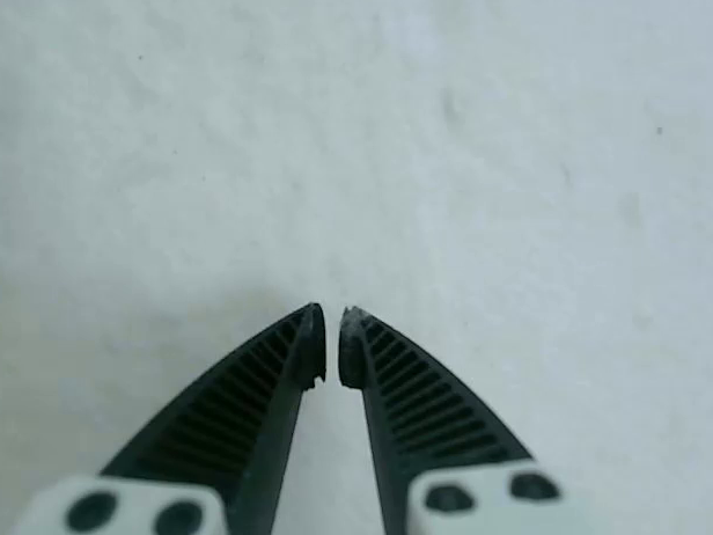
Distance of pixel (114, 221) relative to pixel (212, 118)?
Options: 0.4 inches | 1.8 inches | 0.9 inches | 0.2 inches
1.8 inches
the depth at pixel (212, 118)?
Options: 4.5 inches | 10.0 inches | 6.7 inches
6.7 inches
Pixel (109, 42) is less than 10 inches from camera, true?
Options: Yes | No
Yes
